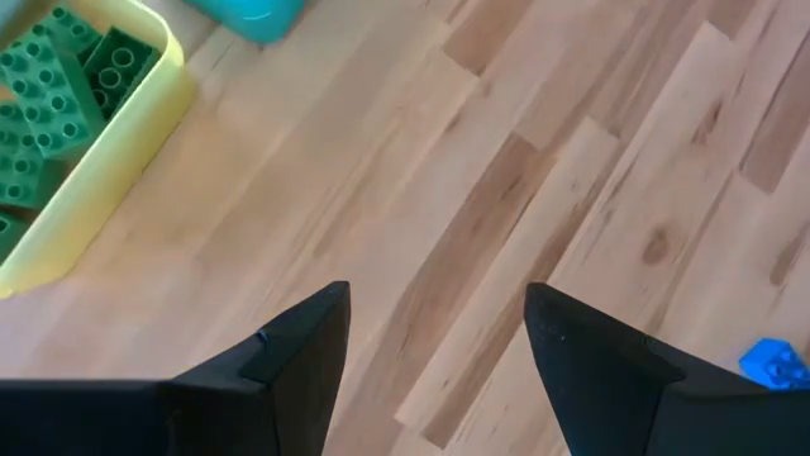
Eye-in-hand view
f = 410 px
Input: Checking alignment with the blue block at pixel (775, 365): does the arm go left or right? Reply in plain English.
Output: For alignment with the blue block at pixel (775, 365), the direction of travel is right.
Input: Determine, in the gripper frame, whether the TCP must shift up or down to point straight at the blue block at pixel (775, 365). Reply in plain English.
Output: In the gripper's own frame, pointing straight at the blue block at pixel (775, 365) requires the gripper to move down.
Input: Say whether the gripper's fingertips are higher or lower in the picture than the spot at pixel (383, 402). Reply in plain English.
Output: In the picture, the gripper's fingertips appear higher than the spot at pixel (383, 402).
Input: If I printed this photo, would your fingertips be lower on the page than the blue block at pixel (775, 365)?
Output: No.
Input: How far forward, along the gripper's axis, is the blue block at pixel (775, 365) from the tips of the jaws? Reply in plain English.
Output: The approach depth from the fingertips to the blue block at pixel (775, 365) is about 16.5 centimetres.
